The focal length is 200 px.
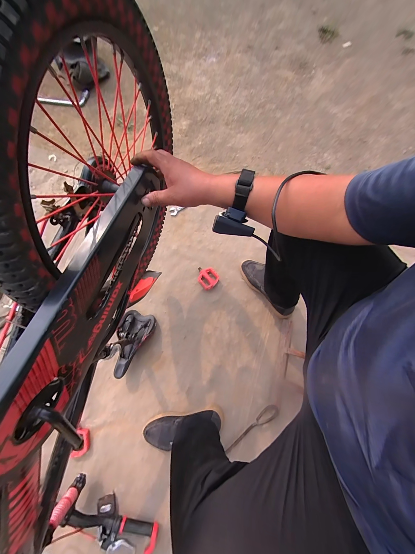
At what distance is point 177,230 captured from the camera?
878 millimetres

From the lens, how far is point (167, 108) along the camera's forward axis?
44.9 cm

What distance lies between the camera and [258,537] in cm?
25.8

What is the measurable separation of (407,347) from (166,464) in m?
0.803

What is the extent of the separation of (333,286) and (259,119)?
988 millimetres

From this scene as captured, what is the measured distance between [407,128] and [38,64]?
135.6 cm

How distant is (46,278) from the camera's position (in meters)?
0.246

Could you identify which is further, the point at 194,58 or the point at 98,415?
the point at 194,58

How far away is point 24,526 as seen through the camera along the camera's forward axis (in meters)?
0.353

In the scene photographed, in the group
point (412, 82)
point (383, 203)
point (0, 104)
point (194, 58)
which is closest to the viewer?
point (0, 104)

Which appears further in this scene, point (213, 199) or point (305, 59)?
point (305, 59)

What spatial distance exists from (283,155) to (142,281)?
0.841 metres

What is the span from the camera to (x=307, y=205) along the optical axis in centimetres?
29.8

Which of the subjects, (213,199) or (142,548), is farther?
(142,548)

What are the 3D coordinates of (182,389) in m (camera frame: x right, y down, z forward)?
(-0.091, 0.409, 0.721)

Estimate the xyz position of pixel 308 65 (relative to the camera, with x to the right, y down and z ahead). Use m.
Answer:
(0.478, -0.999, 0.933)

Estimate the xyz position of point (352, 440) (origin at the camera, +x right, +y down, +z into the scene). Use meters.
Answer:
(0.169, 0.191, 0.230)

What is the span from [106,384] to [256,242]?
0.793m

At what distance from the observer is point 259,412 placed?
0.689 meters

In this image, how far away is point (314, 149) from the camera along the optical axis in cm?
89.9

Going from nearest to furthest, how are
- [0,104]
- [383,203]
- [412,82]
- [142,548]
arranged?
[0,104] → [383,203] → [142,548] → [412,82]

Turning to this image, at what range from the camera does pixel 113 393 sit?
715mm

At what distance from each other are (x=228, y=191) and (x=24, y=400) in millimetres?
395
